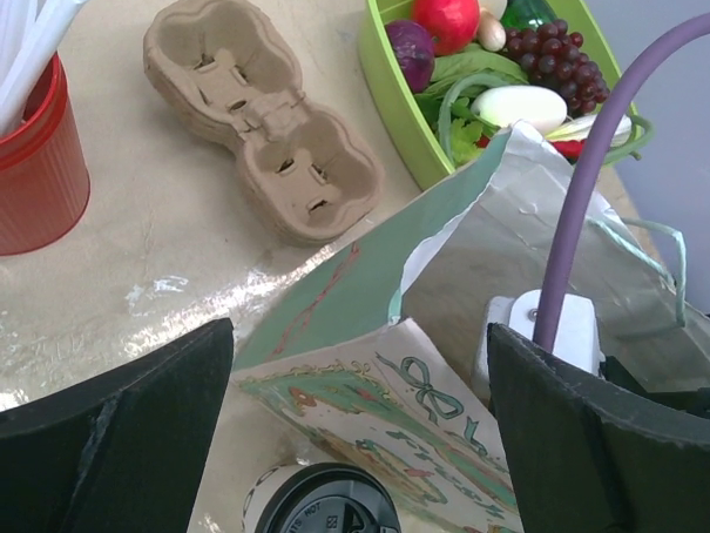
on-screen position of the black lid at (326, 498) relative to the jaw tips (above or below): Below.
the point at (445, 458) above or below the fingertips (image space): Below.
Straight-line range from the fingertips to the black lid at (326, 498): 16.2 cm.
